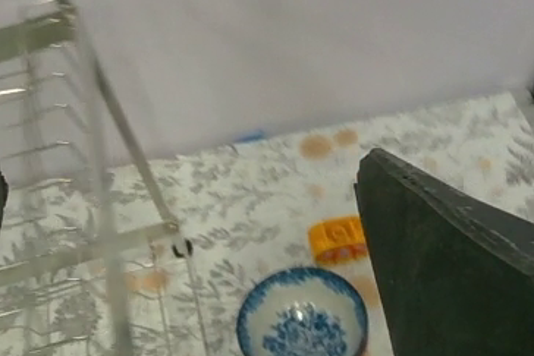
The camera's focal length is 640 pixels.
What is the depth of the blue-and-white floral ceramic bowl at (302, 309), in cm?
58.1
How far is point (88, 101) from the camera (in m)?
0.416
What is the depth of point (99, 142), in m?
0.400
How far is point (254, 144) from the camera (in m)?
0.828
